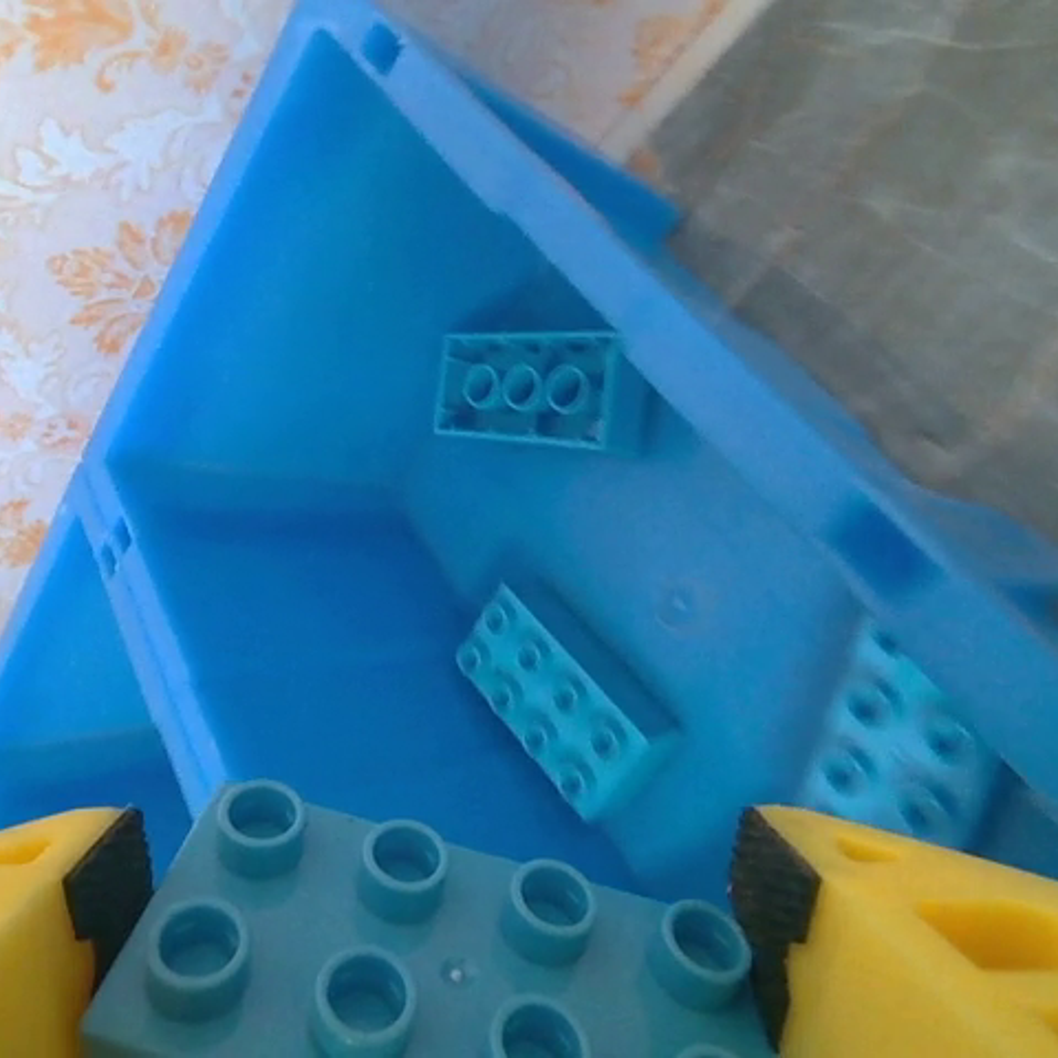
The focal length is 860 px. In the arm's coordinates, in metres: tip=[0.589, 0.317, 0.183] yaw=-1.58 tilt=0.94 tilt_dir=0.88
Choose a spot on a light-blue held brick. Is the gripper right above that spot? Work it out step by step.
Light-blue held brick: at (428, 926)
Where the gripper would land: (439, 845)
Gap right in the picture ≈ 0.005 m
Gap up in the picture ≈ -0.006 m
Picture right, in the arm's axes = (cos(yaw), sin(yaw)) = (cos(-1.58), sin(-1.58)) = (-0.009, -1.000)
Picture up, in the arm's axes = (-sin(yaw), cos(yaw)) = (1.000, -0.009)
Move = gap right × picture right + gap up × picture up = 0.005 × (-0.009, -1.000) + (-0.006) × (1.000, -0.009) = (-0.006, -0.005) m
Goal = tip + move = (0.589, 0.317) + (-0.006, -0.005) = (0.583, 0.312) m
Length of the move = √((-0.006)² + (-0.005)²) = 0.008 m
Lined up (within 0.02 m)? 0.008 < 0.02, so yes
